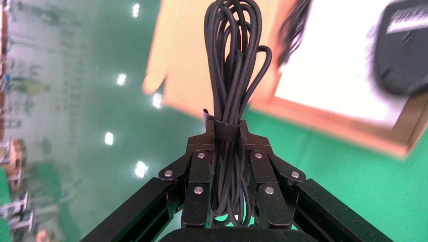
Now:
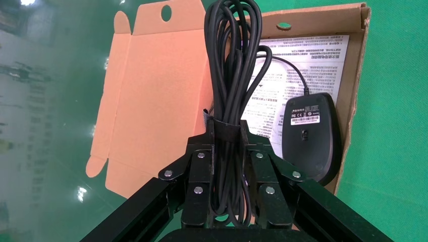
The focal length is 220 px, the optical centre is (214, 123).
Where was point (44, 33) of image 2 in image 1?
out of view
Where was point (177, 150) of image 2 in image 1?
hidden
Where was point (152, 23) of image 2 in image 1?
out of view
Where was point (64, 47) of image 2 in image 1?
out of view
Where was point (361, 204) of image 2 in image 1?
out of view
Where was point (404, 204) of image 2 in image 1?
out of view
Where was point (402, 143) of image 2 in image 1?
out of view
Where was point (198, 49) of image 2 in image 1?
out of view
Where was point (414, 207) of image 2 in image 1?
out of view
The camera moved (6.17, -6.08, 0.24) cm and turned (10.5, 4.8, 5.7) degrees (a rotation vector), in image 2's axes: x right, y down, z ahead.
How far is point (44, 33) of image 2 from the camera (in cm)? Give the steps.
Same point in image 1: out of view, so can't triangulate
Depth by eye ~ 66.9 cm
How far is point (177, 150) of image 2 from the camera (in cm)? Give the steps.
Same point in image 1: hidden, so can't triangulate
Depth by eye ~ 32.3 cm
